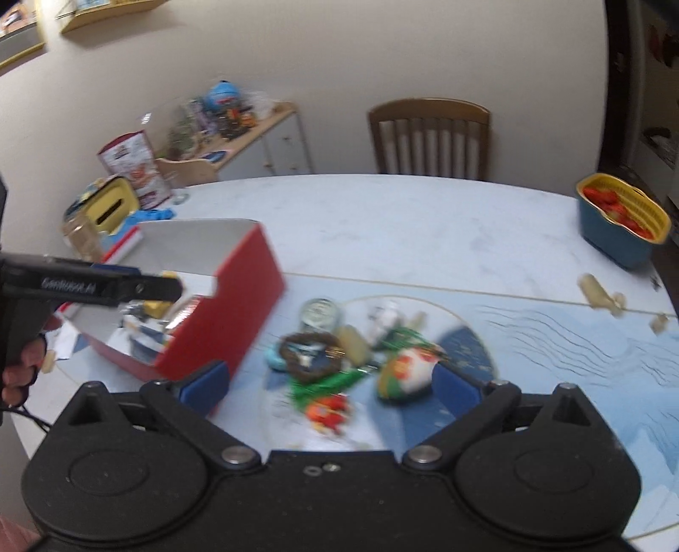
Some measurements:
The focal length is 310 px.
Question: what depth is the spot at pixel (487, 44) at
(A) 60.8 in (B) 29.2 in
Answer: (B)

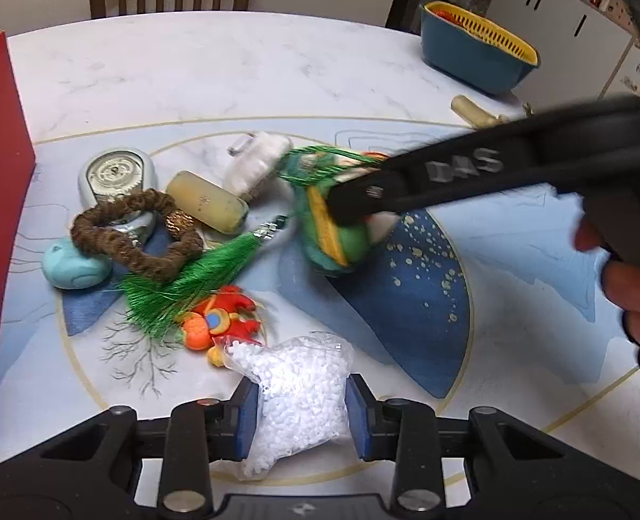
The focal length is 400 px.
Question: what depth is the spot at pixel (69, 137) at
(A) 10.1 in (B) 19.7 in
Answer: (A)

